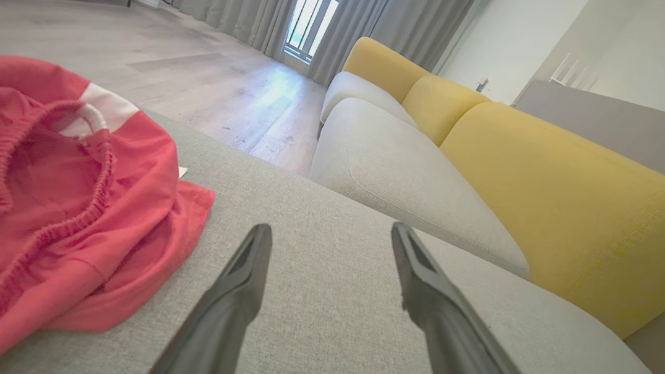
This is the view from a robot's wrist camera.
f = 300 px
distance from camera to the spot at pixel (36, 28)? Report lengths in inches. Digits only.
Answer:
52.0
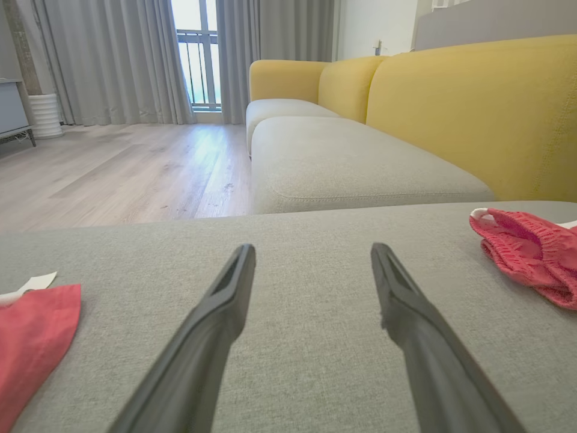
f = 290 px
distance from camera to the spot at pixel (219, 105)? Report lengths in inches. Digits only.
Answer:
143.5
